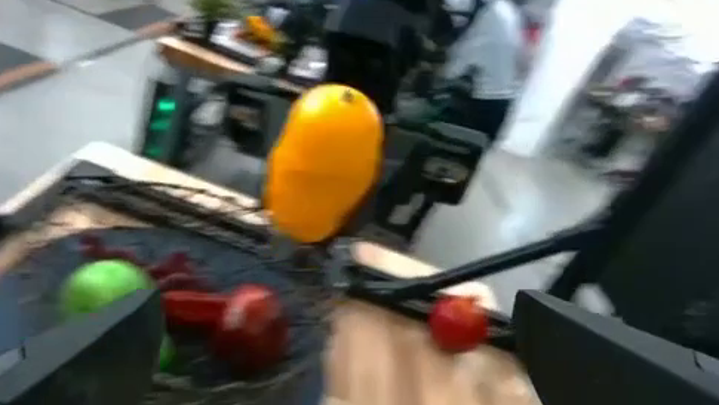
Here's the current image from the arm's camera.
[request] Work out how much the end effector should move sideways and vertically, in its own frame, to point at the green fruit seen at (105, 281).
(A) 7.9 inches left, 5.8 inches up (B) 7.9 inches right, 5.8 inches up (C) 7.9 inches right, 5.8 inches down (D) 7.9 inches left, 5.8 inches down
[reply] (D) 7.9 inches left, 5.8 inches down
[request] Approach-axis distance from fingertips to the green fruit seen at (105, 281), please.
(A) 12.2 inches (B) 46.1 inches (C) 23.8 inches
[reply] (A) 12.2 inches
